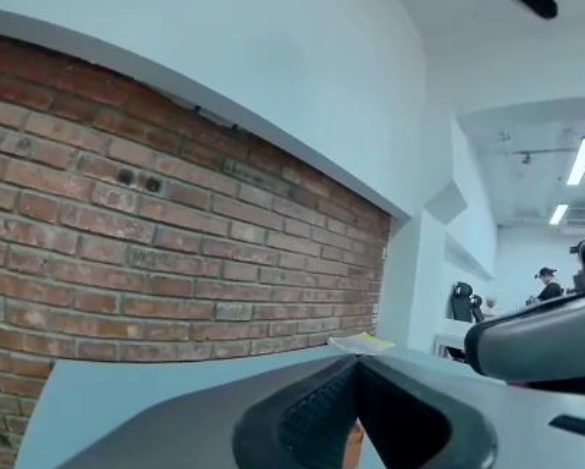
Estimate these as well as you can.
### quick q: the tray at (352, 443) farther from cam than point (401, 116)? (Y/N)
N

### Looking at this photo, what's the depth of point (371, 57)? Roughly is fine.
0.84 metres

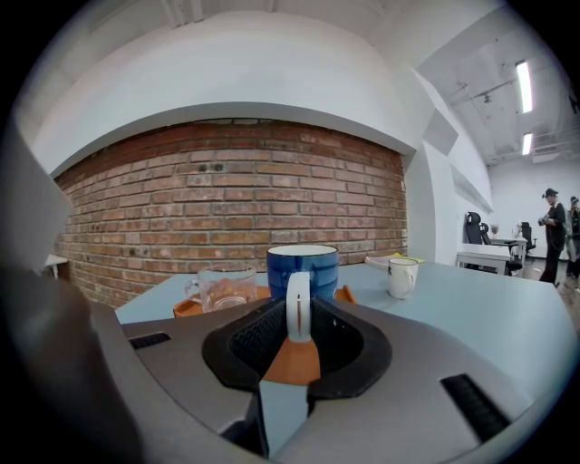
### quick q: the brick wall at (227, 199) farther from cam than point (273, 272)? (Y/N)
Y

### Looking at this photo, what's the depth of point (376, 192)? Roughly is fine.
0.67 metres

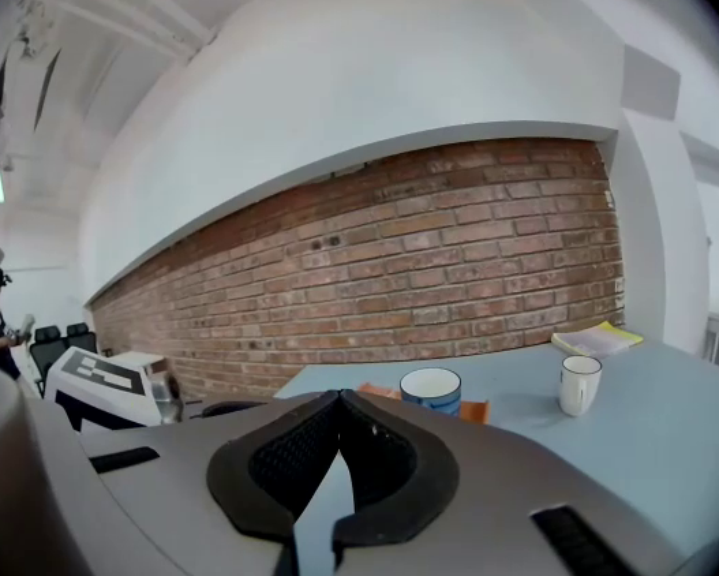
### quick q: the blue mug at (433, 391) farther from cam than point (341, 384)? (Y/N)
N

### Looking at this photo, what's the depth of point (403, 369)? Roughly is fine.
0.63 metres

